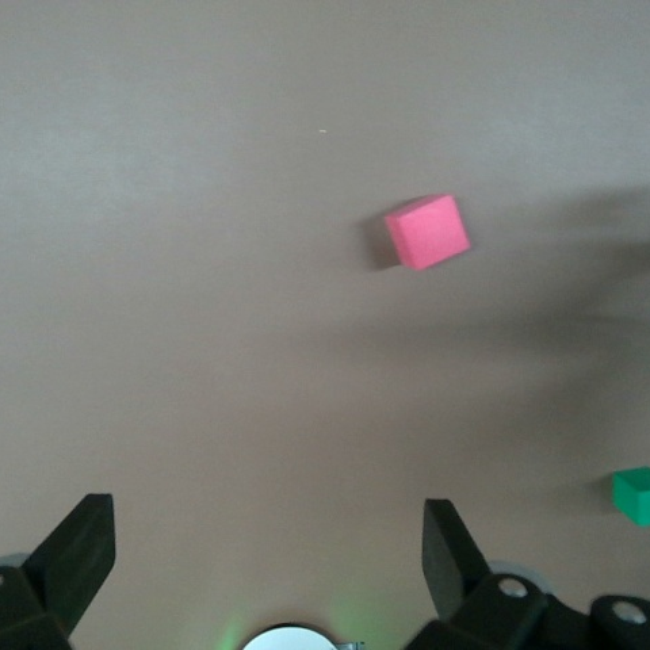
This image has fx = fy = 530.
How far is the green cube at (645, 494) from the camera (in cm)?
67.9
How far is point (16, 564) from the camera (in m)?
0.116
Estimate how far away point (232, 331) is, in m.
0.610
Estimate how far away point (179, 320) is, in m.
0.602
